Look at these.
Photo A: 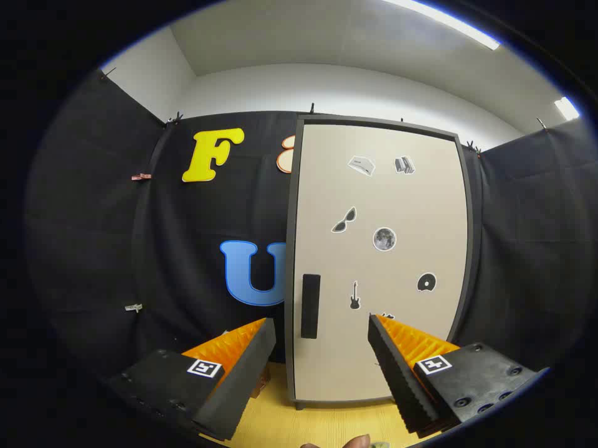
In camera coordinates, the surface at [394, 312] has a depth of 13.2 in.
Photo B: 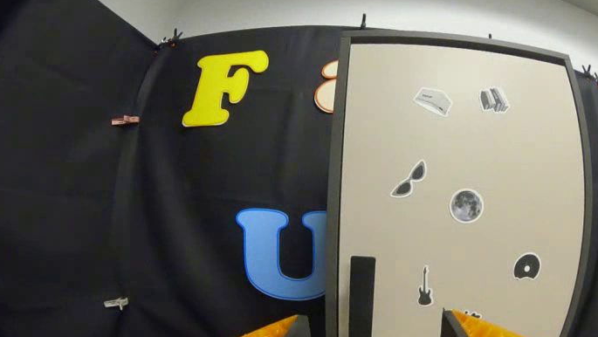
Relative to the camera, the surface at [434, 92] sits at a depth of 15.5 in.
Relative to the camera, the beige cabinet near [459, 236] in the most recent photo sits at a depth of 13.6 in.
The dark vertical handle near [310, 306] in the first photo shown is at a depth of 14.3 in.
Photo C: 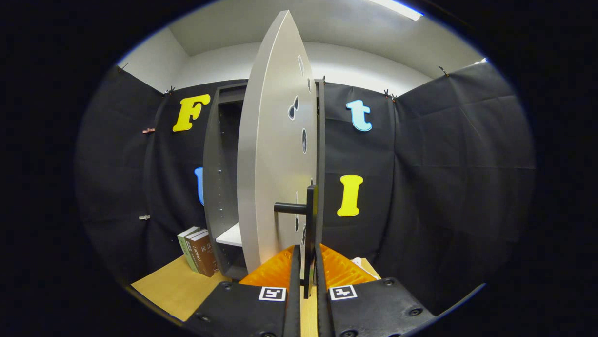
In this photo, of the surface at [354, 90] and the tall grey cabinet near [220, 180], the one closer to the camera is the tall grey cabinet near [220, 180].
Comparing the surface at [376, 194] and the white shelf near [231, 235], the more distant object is the surface at [376, 194].
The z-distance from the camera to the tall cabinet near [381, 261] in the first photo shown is 14.0 in.
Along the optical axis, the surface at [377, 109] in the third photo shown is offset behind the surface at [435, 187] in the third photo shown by 16.0 in.
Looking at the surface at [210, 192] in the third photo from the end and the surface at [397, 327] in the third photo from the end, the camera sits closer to the surface at [397, 327] in the third photo from the end.
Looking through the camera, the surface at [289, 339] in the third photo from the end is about 14.3 in away.
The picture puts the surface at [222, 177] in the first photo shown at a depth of 36.4 in.
